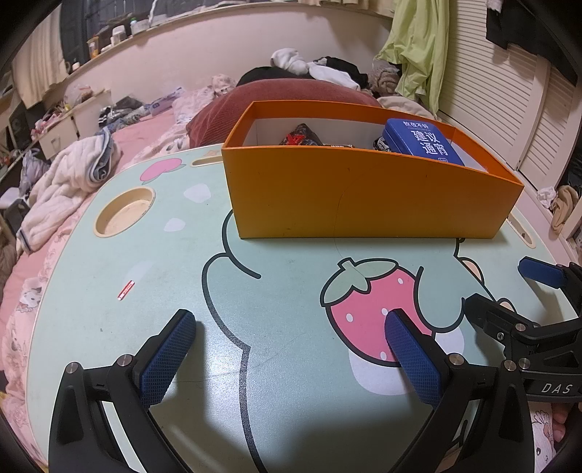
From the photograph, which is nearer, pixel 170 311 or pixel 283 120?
pixel 170 311

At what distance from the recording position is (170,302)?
0.395ft

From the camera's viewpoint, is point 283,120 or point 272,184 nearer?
point 272,184

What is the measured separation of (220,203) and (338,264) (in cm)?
11.2

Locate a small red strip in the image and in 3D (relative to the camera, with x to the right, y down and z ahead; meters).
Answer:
[126, 290], at (-0.116, 0.030, 0.124)

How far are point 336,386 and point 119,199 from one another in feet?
0.917

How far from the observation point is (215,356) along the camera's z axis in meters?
0.100

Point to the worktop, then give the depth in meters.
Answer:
(175, 255), 0.146 meters

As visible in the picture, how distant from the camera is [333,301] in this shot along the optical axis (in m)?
0.122

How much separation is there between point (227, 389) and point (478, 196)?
200 millimetres

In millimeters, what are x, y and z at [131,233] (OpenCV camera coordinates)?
(-142, -12, 163)

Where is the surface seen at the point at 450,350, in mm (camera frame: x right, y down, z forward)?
(92, 60, 95)

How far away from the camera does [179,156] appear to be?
0.258 meters

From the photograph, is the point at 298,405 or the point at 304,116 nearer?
the point at 298,405

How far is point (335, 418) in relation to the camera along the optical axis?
79mm

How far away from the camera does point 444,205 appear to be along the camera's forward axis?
0.410ft

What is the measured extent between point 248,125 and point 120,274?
0.159m

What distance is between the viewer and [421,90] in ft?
2.226

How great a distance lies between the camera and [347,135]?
204 millimetres
